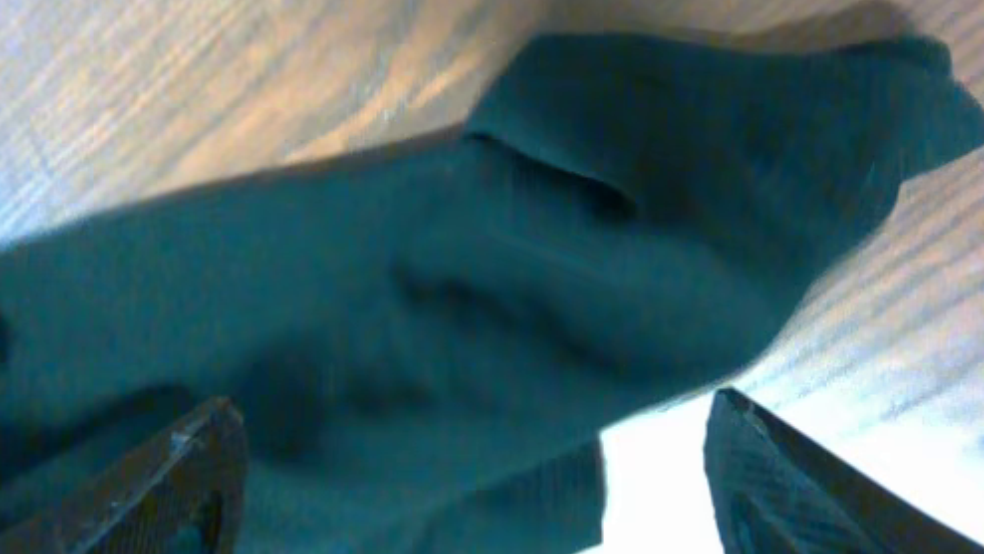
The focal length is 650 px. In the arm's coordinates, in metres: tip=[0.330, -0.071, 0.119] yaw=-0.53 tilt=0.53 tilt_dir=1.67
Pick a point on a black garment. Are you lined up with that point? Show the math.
Black garment: pixel (443, 301)
Spot straight below the gripper: (599, 311)
Offset right in the picture ≈ -0.057 m
Offset up in the picture ≈ -0.001 m
Picture right, in the arm's axes = (cos(yaw), sin(yaw)) = (cos(-0.53), sin(-0.53)) = (0.863, -0.506)
Picture up, in the arm's axes = (-sin(yaw), cos(yaw)) = (0.506, 0.863)
Move = offset right × picture right + offset up × picture up = -0.057 × (0.863, -0.506) + (-0.001) × (0.506, 0.863) = (-0.050, 0.028) m
New position = tip + move = (0.330, -0.071) + (-0.050, 0.028) = (0.280, -0.043) m
Distance to move = √((-0.050)² + 0.028²) = 0.057 m
Lined up (within 0.02 m)? 0.057 ≥ 0.02, so no
